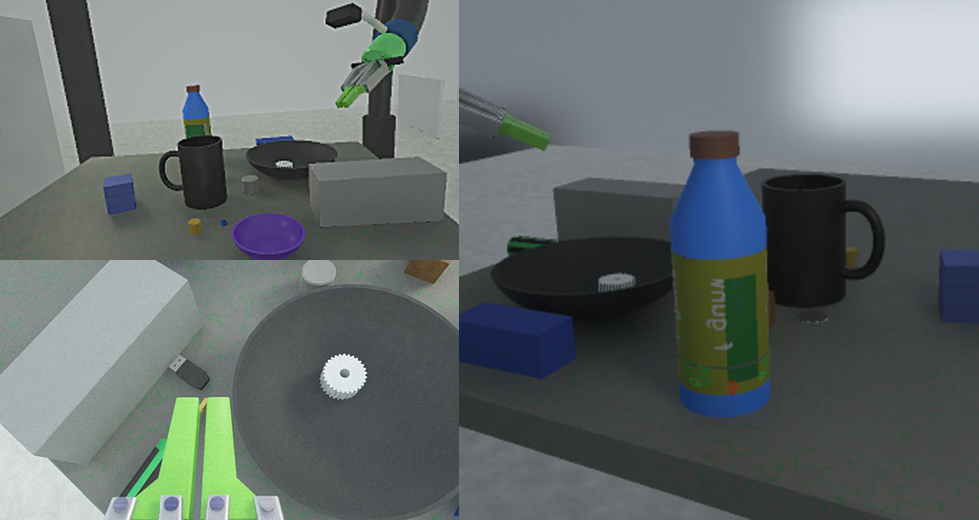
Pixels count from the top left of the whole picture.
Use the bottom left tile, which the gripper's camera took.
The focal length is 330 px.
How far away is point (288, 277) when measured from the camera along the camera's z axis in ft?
1.016

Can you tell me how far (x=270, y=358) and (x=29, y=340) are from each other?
23.3 cm

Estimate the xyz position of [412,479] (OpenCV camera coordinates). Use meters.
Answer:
(0.125, 0.062, 0.227)

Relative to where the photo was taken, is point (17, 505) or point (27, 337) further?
point (17, 505)

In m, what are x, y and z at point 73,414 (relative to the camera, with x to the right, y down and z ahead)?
(-0.105, 0.017, 0.221)

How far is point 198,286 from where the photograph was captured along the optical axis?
31.7cm

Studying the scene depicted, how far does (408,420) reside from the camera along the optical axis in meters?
0.253

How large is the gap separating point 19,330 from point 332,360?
29.6 centimetres

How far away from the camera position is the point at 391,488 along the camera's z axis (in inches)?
8.95

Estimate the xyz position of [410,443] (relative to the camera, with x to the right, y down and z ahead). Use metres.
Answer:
(0.134, 0.040, 0.245)

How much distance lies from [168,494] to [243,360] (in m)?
0.156

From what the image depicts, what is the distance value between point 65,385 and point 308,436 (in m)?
0.180

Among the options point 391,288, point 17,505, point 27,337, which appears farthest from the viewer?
point 17,505

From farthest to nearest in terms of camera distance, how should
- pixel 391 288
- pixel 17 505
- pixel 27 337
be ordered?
pixel 17 505
pixel 27 337
pixel 391 288

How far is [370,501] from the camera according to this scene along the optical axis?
0.222 metres

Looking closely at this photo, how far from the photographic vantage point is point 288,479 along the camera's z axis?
0.228 meters

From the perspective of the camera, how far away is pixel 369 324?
26.8 cm

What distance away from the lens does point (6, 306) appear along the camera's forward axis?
33.4 centimetres

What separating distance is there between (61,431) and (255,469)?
0.142m

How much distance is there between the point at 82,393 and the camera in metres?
0.220

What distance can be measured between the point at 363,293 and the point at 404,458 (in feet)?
0.421

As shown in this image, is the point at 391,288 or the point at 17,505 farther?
the point at 17,505
